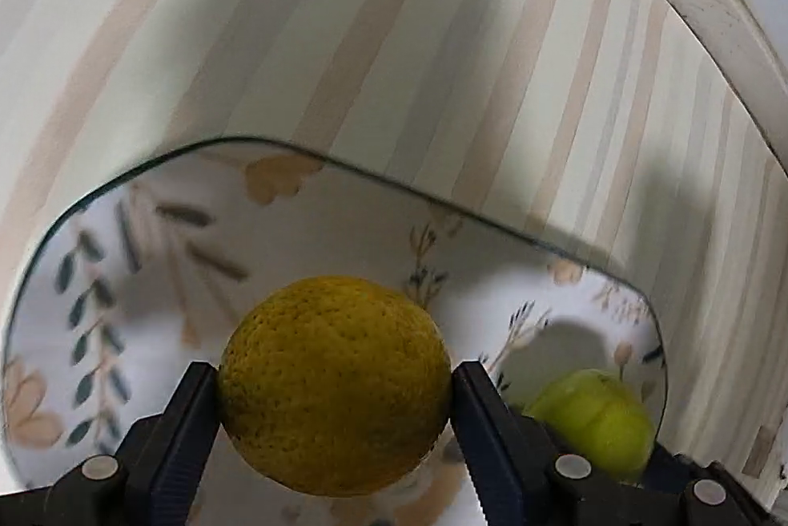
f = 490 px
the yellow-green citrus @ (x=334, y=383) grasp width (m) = 0.05
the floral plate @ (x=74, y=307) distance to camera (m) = 0.13
